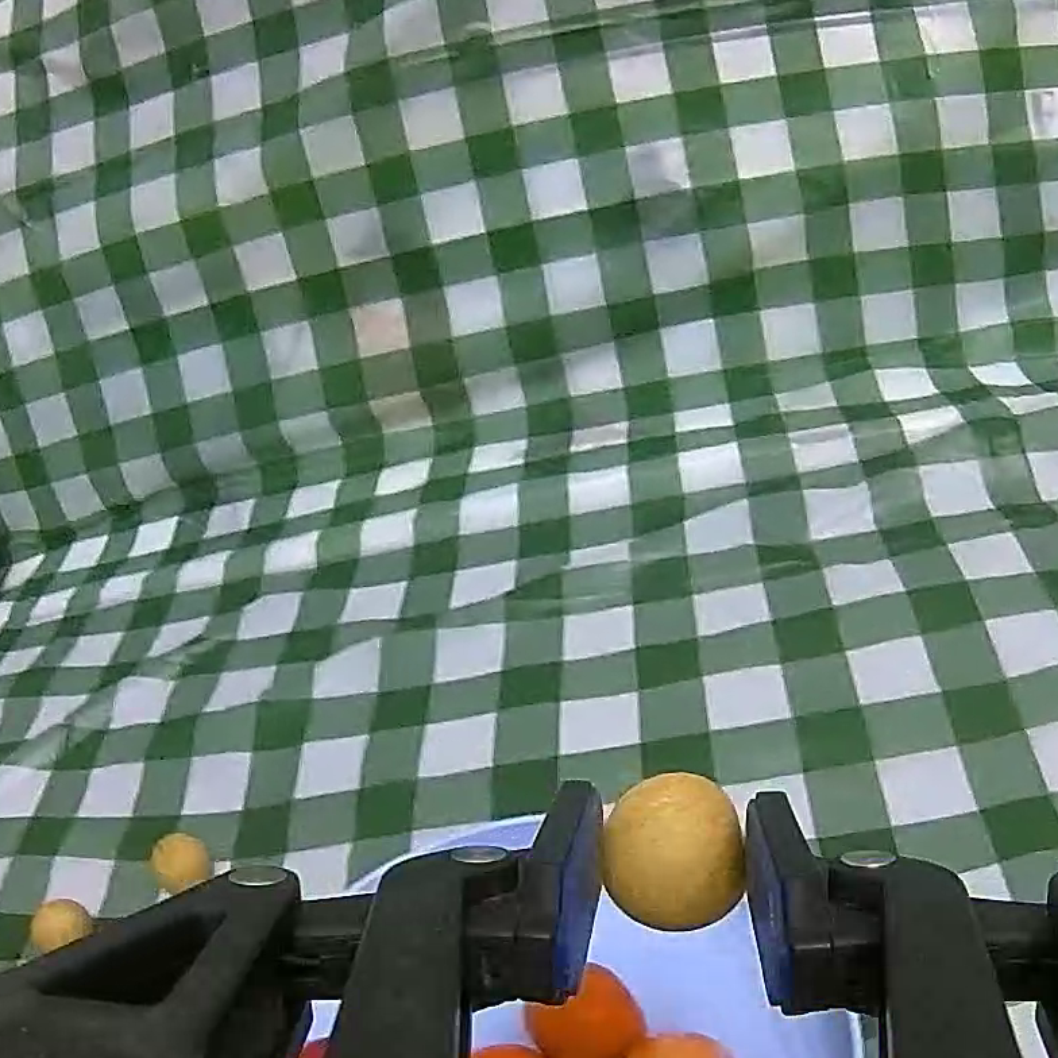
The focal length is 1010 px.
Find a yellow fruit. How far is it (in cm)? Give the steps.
Position in the image: (672, 842)
Endpoints: (672, 773), (672, 930)
Apparent size = 930 - 773 = 157 px
Real size ≈ 2.2 cm
Distance from the camera = focal length * real size / apparent size = 1010 * 2.2 / 157 = 14.2 cm
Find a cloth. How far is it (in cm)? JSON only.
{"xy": [950, 282], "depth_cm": 58.5}
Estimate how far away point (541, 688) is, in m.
0.438
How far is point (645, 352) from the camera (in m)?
0.604
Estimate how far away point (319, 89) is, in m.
0.516
